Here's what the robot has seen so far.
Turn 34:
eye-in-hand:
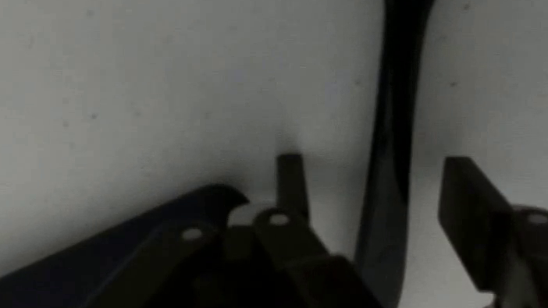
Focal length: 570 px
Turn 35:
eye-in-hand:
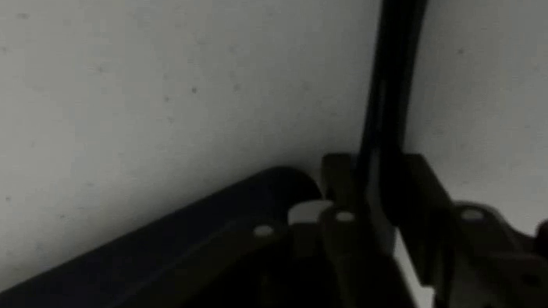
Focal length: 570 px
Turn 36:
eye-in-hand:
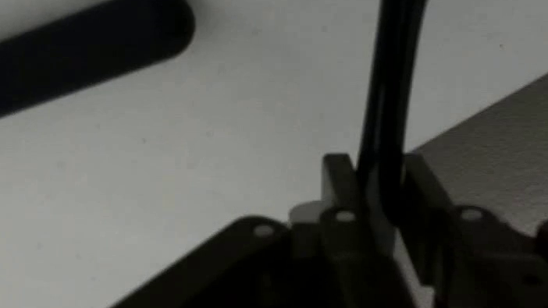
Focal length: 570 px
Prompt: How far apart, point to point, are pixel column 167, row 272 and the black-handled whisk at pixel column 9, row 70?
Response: 9.8 cm

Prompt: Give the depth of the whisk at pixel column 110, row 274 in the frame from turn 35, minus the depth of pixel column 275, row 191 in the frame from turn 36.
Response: -9.7 cm

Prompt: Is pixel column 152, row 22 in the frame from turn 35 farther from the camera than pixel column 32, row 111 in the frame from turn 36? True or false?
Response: False

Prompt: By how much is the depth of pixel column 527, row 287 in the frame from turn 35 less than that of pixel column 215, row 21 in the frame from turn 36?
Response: 9.6 cm

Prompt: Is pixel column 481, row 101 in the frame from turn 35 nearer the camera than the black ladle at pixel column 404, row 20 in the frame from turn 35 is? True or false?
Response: False

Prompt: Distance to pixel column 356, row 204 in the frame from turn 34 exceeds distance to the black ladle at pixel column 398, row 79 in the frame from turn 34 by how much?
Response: 3.1 cm

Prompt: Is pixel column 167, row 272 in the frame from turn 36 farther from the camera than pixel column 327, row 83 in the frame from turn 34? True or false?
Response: False

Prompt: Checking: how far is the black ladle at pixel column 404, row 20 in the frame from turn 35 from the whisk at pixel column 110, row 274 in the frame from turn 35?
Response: 10.5 cm

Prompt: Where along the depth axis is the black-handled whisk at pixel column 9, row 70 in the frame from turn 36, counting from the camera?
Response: 17.0 cm

